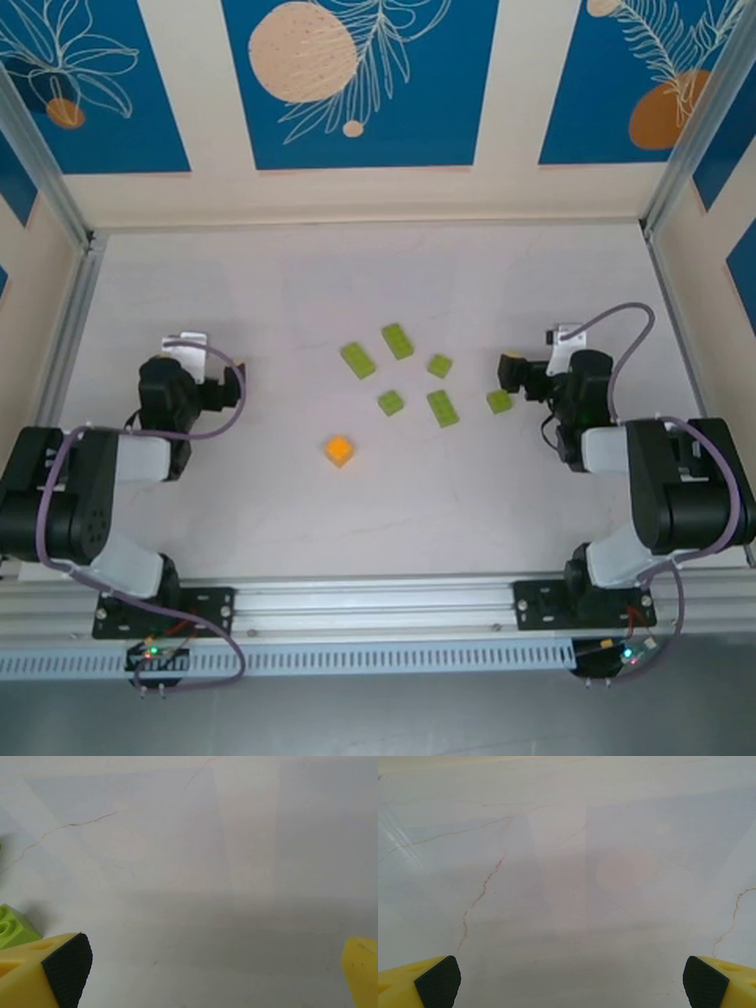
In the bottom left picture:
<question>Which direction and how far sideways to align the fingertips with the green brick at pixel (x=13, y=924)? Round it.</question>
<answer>Roughly 13 cm to the left.</answer>
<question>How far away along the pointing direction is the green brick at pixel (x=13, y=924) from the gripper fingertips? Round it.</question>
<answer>6 cm more.</answer>
